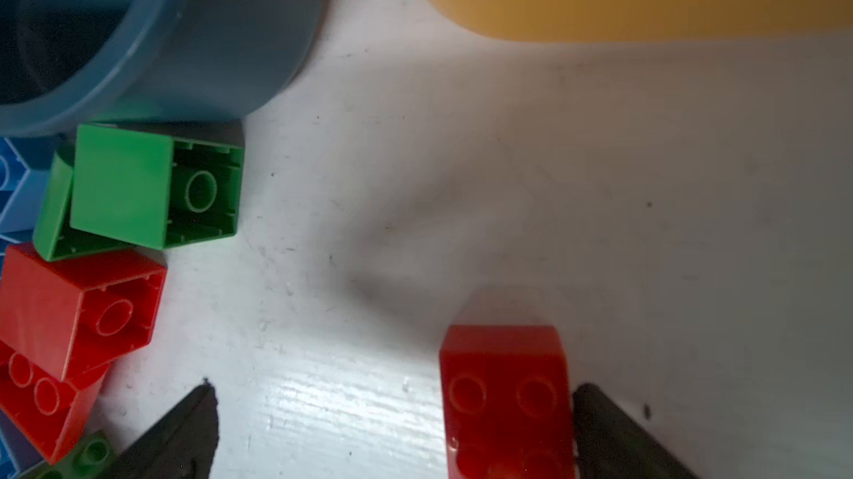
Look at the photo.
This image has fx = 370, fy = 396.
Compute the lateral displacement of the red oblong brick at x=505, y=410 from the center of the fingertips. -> 1.1in right
